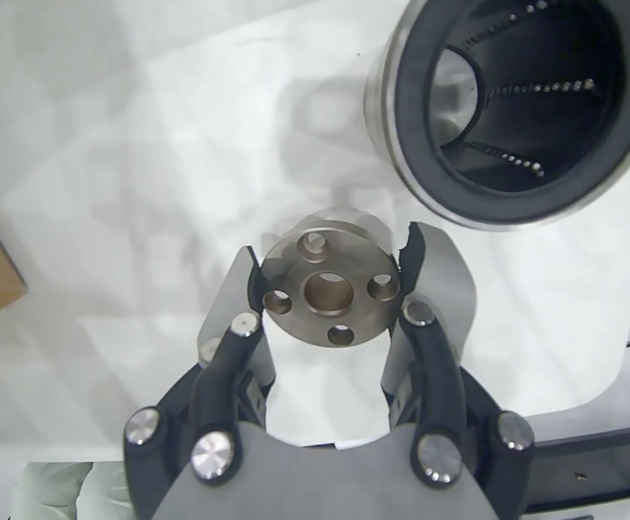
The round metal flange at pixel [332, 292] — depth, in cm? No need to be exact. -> 12 centimeters
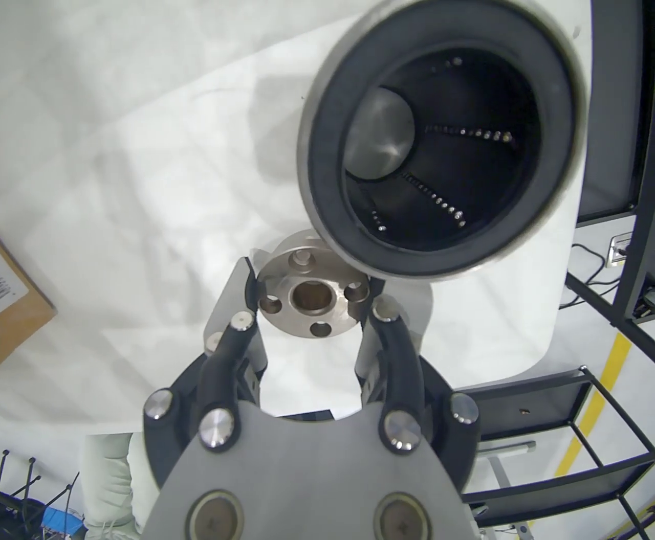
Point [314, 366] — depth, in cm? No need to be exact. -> 18 centimeters
